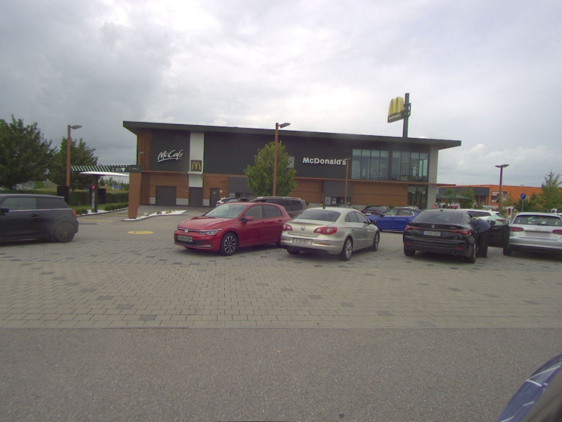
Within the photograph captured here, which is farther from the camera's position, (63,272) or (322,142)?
(322,142)

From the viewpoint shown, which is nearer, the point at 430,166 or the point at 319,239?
the point at 319,239

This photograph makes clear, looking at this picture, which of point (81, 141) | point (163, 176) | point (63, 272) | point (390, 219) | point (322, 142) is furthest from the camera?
point (322, 142)

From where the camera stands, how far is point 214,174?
137 feet

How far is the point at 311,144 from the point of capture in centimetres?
4335

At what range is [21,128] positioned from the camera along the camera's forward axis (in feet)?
80.6

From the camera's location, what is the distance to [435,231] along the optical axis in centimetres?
988

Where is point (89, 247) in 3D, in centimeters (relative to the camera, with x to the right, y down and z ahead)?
(-538, 98, 949)

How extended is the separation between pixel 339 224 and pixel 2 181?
84.8 feet

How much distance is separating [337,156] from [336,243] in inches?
1426

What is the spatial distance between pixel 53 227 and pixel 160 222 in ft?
30.6

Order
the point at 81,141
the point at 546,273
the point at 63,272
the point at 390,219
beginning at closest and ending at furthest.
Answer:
the point at 63,272
the point at 546,273
the point at 390,219
the point at 81,141

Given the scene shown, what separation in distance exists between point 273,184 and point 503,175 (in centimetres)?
2933

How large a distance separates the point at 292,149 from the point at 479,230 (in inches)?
1303

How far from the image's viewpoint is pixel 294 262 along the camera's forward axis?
8.62 m

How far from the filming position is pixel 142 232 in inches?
535

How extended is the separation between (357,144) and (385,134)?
348 centimetres

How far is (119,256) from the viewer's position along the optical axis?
8.23 m

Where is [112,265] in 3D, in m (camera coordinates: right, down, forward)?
(-3.62, 1.12, 7.26)

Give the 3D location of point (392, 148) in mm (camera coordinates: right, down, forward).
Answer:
(13981, -7638, 45023)

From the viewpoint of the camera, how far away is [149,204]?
40624mm

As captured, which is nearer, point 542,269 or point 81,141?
point 542,269

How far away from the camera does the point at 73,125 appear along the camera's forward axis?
73.3ft
